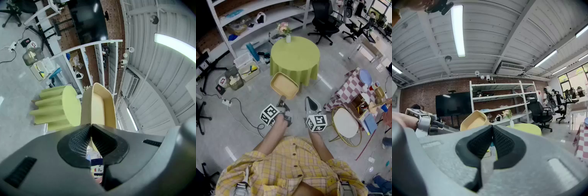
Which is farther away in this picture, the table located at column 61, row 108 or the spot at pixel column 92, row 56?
spot at pixel column 92, row 56
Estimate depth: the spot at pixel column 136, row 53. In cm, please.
178
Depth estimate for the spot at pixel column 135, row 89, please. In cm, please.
269
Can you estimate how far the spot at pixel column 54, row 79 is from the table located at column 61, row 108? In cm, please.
138
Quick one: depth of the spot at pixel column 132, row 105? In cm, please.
332
